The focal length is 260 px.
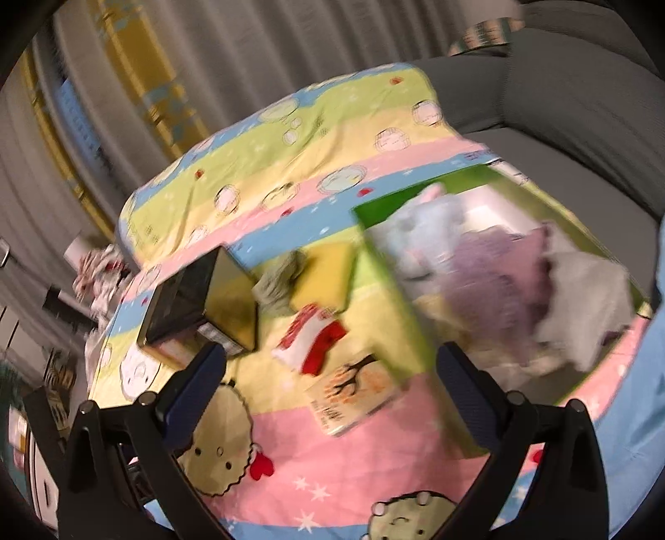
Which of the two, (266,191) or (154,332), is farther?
(266,191)

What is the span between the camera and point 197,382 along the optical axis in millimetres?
80

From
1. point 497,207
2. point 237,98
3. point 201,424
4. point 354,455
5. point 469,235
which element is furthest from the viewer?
point 237,98

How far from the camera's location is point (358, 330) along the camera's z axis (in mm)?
264

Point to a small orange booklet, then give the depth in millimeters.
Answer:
(353, 394), 191 millimeters

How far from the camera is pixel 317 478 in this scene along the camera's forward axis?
167 mm

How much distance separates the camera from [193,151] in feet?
2.02

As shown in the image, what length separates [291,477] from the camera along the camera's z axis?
17.2cm

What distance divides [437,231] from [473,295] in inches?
2.94

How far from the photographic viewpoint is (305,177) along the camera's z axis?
576 mm

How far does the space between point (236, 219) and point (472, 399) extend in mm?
577

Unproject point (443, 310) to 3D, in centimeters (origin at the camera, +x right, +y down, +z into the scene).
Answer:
(8.3, 3.0, 18.2)

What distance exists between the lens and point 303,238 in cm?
41.8

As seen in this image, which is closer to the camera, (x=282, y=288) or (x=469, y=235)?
(x=469, y=235)

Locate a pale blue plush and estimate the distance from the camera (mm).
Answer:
(423, 233), 215 mm

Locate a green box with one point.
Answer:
(411, 313)

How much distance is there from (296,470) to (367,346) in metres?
0.14

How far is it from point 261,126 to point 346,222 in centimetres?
39.1

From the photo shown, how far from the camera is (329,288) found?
28.0 cm

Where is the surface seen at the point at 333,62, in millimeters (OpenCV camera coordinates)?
(-3, -856, 788)
